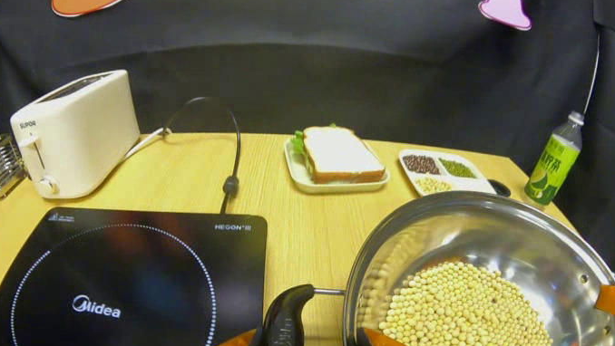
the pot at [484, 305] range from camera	183 millimeters
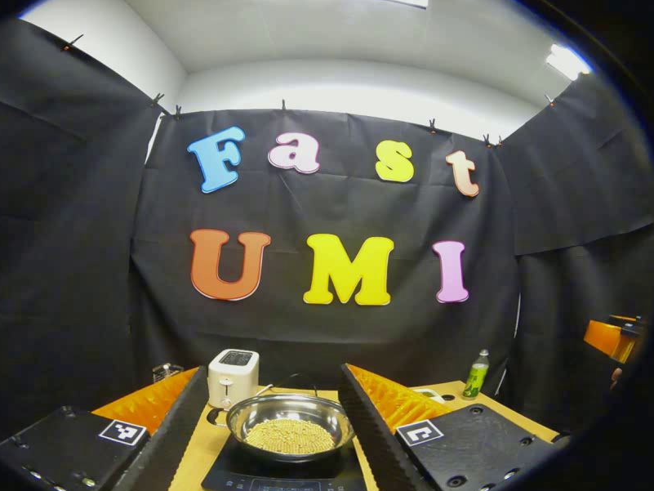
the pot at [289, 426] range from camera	442 millimeters
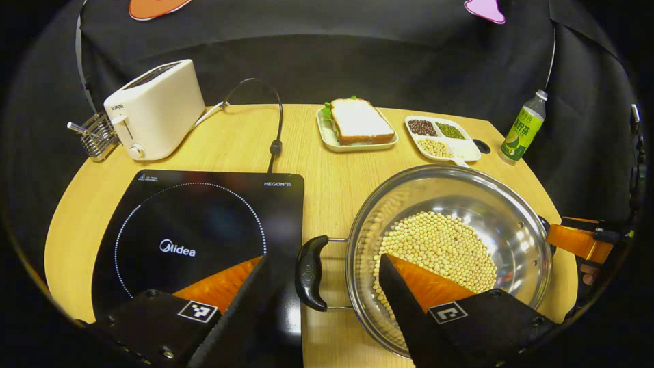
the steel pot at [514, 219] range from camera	203 millimeters
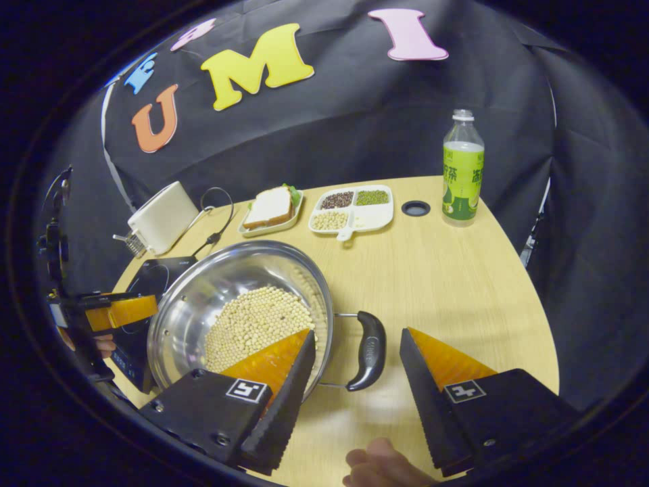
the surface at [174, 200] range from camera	571 millimeters
